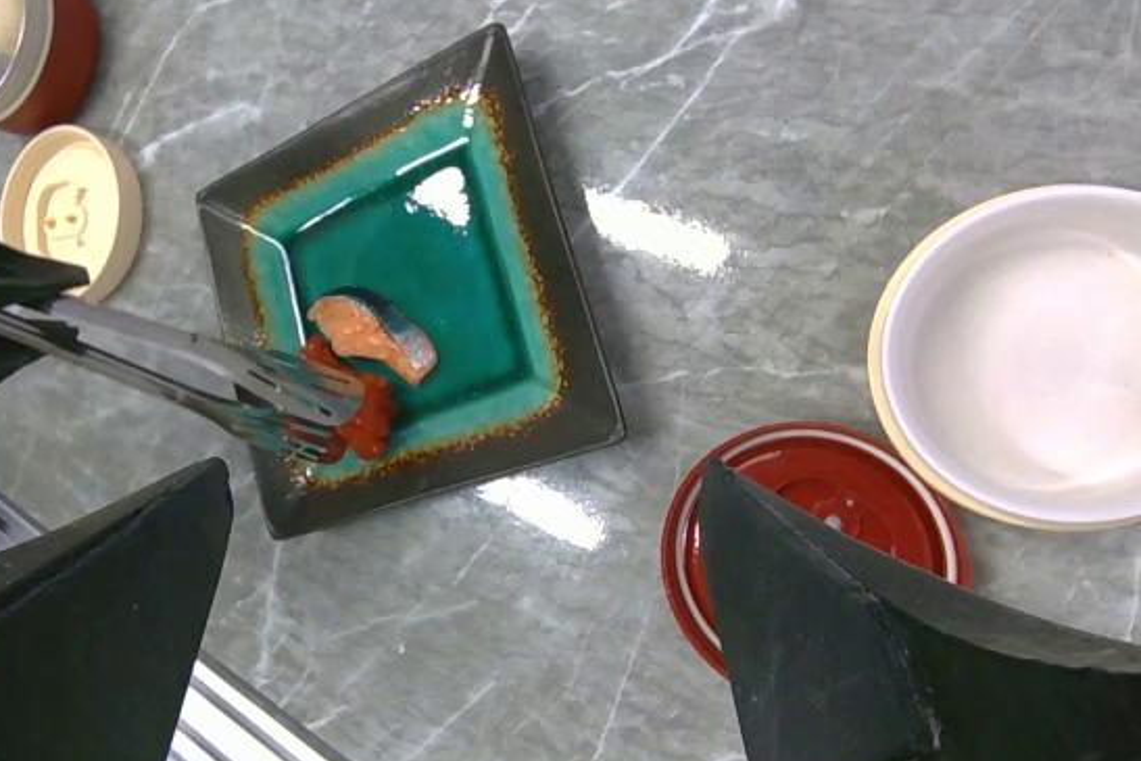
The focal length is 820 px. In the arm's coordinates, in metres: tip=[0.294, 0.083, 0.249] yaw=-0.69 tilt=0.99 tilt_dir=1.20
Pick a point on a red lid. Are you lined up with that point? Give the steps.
Red lid: at (837, 472)
Spot straight below the gripper: (719, 442)
Offset right in the image ~ 0.049 m
Offset up in the image ~ -0.011 m
Image right, in the arm's axes = (cos(yaw), sin(yaw)) = (cos(-0.69), sin(-0.69)) = (0.771, -0.637)
Image up, in the arm's axes = (-sin(yaw), cos(yaw)) = (0.637, 0.771)
Move = offset right * image right + offset up * image up = 0.049 * (0.771, -0.637) + (-0.011) * (0.637, 0.771) = (0.031, -0.040) m
Target = tip + move = (0.294, 0.083) + (0.031, -0.040) = (0.325, 0.043) m
Distance to move = sqrt(0.031**2 + (-0.040)**2) = 0.051 m
Lined up (within 0.02 m)? 0.051 >= 0.02, so no
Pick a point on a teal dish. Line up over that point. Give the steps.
Teal dish: at (411, 197)
Spot straight below the gripper: (719, 442)
Offset right in the image ~ -0.151 m
Offset up in the image ~ 0.125 m
Image right, in the arm's axes = (cos(yaw), sin(yaw)) = (cos(-0.69), sin(-0.69)) = (0.771, -0.637)
Image up, in the arm's axes = (-sin(yaw), cos(yaw)) = (0.637, 0.771)
Move = offset right * image right + offset up * image up = -0.151 * (0.771, -0.637) + 0.125 * (0.637, 0.771) = (-0.037, 0.193) m
Target = tip + move = (0.294, 0.083) + (-0.037, 0.193) = (0.257, 0.276) m
Distance to move = sqrt((-0.037)**2 + 0.193**2) = 0.197 m
Lined up to begin with (within 0.02 m)? 0.197 >= 0.02, so no
